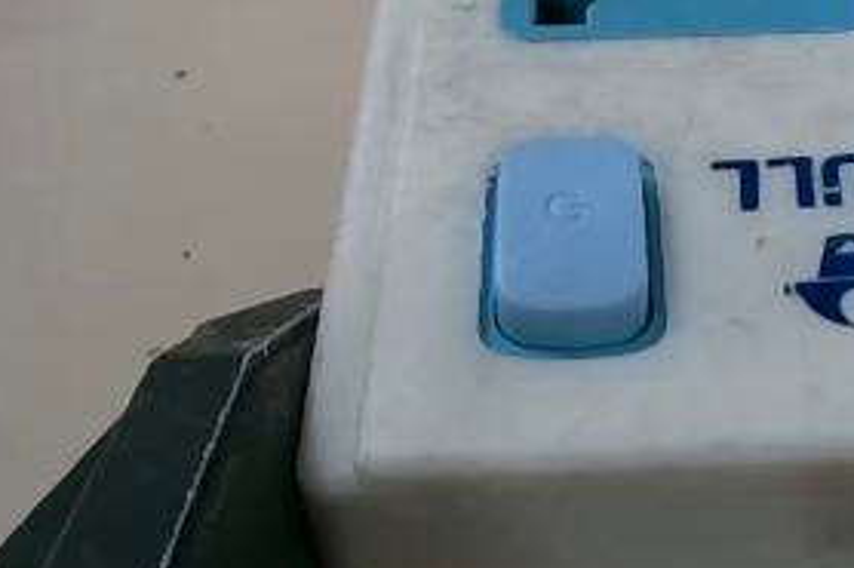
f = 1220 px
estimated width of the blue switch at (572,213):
1.1 cm
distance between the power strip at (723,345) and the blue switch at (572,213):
1.4 cm
